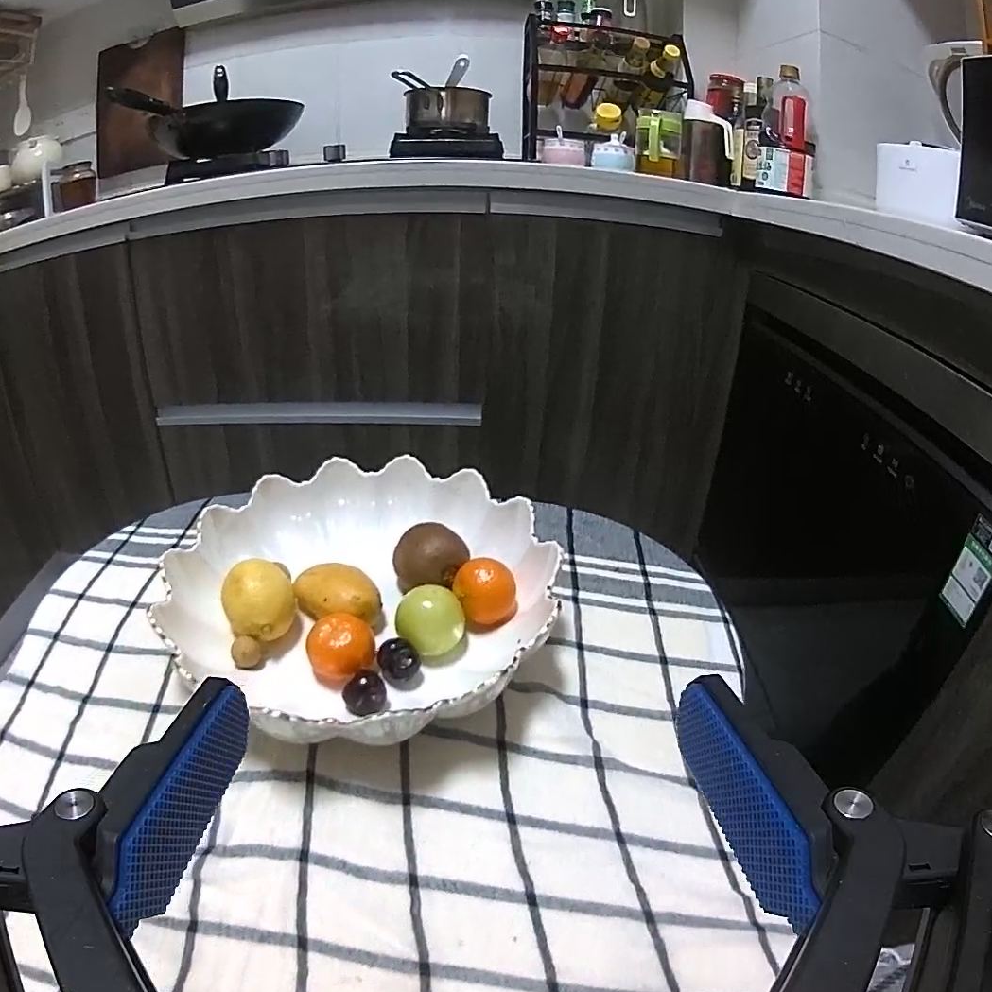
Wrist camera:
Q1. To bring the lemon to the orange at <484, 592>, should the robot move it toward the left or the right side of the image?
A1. Right

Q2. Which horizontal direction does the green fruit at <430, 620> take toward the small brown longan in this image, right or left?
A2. Left

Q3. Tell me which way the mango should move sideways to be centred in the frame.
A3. Right

